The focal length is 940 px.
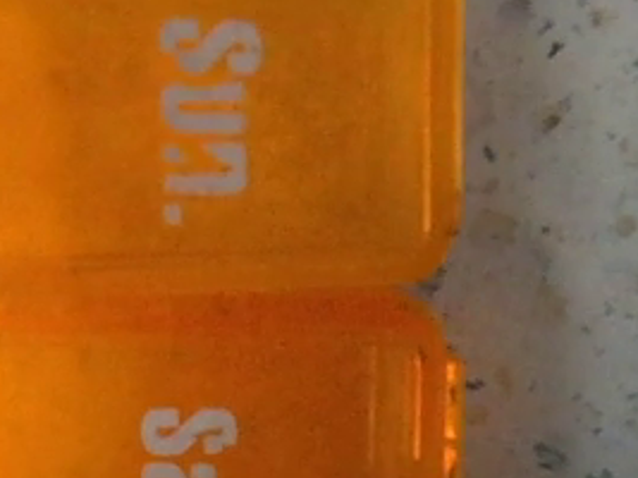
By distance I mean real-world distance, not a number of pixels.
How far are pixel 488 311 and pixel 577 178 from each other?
1.5 centimetres

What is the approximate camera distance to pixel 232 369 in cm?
6.7

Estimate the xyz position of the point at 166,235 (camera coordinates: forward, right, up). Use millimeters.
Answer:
(67, -11, 0)

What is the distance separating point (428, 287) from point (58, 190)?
4.0 cm

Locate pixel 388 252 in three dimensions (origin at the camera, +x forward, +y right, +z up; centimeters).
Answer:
(7.0, 0.5, -0.1)

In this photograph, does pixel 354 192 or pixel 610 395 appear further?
pixel 610 395

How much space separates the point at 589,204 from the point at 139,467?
51 mm

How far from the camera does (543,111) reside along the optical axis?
93 millimetres

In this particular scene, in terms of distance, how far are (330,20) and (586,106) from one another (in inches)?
1.34

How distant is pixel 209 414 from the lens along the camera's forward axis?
0.067m

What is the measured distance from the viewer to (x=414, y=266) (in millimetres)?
71

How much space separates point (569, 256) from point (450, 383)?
0.088 feet

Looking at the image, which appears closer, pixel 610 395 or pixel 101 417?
pixel 101 417

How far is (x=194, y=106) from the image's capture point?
0.222ft

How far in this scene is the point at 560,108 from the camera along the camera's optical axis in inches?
3.67

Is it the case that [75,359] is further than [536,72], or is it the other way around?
[536,72]

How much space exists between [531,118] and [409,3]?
0.027 meters

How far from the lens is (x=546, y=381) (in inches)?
3.67

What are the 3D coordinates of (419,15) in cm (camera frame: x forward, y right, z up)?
(7.1, 0.7, 1.6)

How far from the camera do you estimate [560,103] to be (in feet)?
0.306

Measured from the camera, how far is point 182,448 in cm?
6.7
